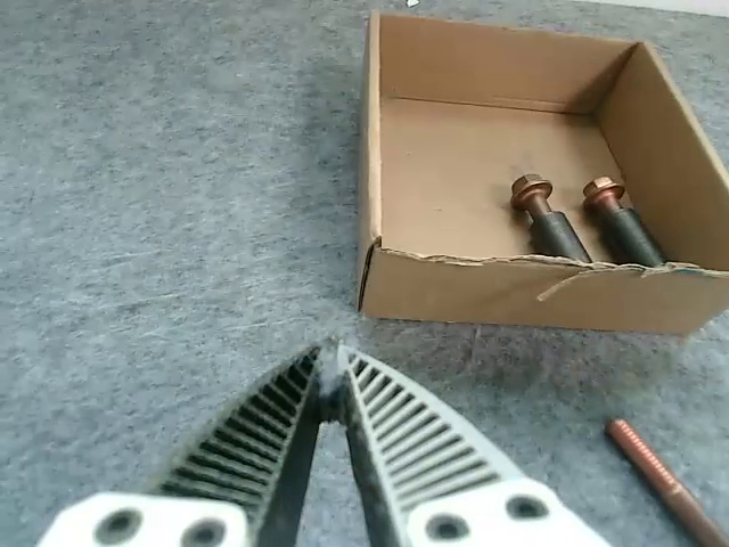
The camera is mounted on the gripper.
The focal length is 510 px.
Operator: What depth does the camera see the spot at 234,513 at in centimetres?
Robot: 7.2 cm.
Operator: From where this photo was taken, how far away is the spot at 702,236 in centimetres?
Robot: It's 22.5 cm away.
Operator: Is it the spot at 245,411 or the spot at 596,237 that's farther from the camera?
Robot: The farther one is the spot at 596,237.
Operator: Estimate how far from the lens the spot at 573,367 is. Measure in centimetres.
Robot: About 21.5 cm from the camera.
